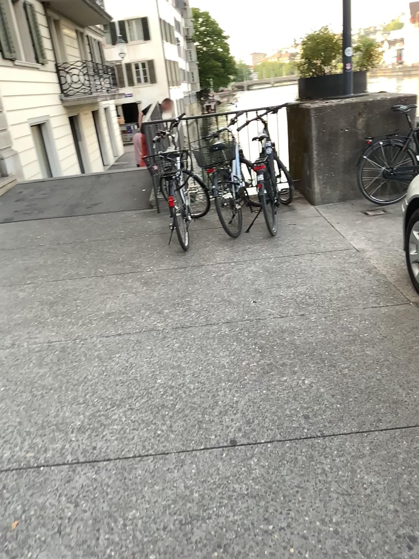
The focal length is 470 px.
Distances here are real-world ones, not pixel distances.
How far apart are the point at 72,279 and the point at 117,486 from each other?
251cm

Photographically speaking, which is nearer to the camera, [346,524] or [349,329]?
[346,524]

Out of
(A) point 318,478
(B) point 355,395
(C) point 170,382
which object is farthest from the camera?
(C) point 170,382

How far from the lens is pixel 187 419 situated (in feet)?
7.23

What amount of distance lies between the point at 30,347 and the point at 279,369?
1.61 metres

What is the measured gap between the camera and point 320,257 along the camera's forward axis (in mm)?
3957

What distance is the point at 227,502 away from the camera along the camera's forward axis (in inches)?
68.7

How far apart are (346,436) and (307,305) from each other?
1.26m

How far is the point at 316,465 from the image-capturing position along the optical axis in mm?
1870

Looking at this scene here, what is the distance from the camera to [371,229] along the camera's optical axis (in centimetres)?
449

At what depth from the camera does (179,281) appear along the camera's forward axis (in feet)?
12.4

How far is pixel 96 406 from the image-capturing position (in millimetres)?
2355

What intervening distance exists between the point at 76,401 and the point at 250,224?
9.89 feet

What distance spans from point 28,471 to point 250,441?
962 mm

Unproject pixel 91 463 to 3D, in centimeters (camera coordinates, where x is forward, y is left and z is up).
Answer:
(200, 51, -79)

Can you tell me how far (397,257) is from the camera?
3.75 meters

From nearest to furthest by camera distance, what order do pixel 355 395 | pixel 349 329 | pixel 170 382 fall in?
pixel 355 395 < pixel 170 382 < pixel 349 329

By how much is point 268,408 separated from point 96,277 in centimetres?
234

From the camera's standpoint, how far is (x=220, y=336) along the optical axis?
9.49 feet

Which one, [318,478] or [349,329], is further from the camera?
[349,329]

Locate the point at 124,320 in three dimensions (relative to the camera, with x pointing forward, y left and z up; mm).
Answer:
(3229, 596, -299)

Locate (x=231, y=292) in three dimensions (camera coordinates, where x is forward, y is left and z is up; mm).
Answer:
(3480, -157, -110)
